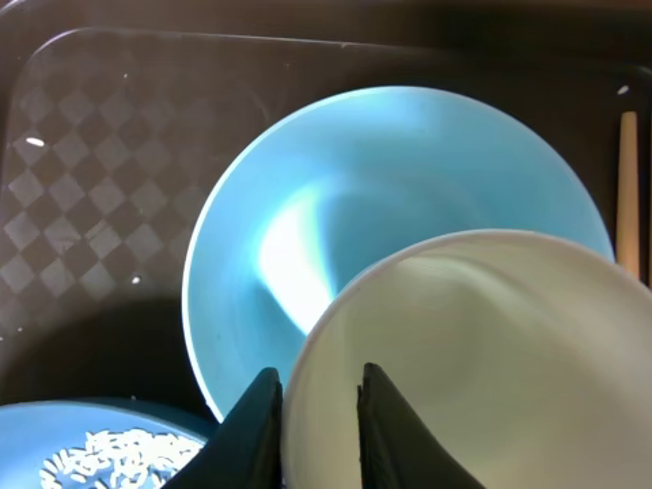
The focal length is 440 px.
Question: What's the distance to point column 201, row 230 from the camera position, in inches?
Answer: 5.0 in or so.

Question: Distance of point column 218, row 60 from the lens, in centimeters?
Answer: 17.5 cm or so.

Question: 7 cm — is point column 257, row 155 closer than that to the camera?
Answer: no

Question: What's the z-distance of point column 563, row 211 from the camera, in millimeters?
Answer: Roughly 124 mm.

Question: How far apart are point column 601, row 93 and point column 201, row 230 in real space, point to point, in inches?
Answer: I'd say 6.1 in.

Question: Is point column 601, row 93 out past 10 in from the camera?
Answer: no

